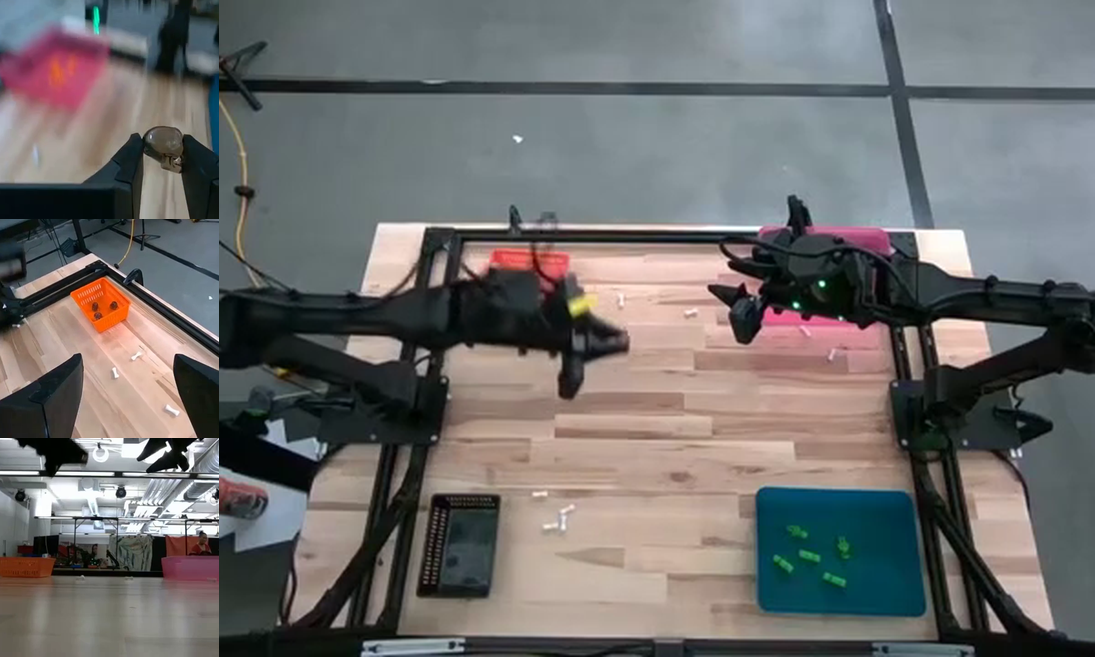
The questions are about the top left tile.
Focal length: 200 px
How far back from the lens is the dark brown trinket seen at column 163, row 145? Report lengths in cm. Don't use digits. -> Ten centimetres.
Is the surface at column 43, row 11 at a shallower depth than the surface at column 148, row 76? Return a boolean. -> False
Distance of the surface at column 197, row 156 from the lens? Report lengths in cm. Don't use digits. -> Seven centimetres.
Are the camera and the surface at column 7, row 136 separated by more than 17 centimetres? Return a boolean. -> True
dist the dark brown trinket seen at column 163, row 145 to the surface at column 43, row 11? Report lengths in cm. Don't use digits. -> Three hundred thirty centimetres.
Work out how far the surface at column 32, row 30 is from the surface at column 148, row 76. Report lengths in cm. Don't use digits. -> Two hundred thirty-three centimetres.
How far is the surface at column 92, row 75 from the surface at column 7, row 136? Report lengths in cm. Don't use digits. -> Twenty-three centimetres.
